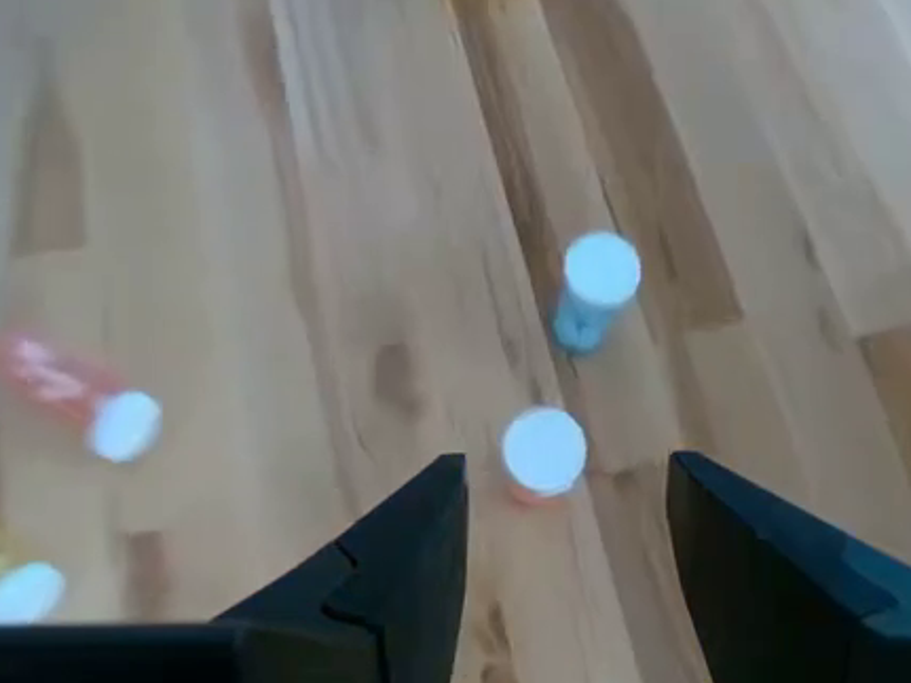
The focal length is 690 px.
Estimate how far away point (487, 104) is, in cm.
32.9
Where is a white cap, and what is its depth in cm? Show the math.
Pixel: (546, 438)
Endpoints: (543, 409), (543, 495)
Size in the image = 495 − 409 = 86 px
Actual size ≈ 2.7 cm
Depth = focal length × actual size / size in the image = 690 × 2.7 / 86 = 21.7 cm
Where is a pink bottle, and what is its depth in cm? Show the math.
Pixel: (58, 381)
Endpoints: (59, 418), (90, 365)
Size in the image = √((90 − 59)² + (418 − 365)²) = 61 px
Actual size ≈ 2.4 cm
Depth = focal length × actual size / size in the image = 690 × 2.4 / 61 = 27.1 cm
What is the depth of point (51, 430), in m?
0.27
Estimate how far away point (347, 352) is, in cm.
28.8
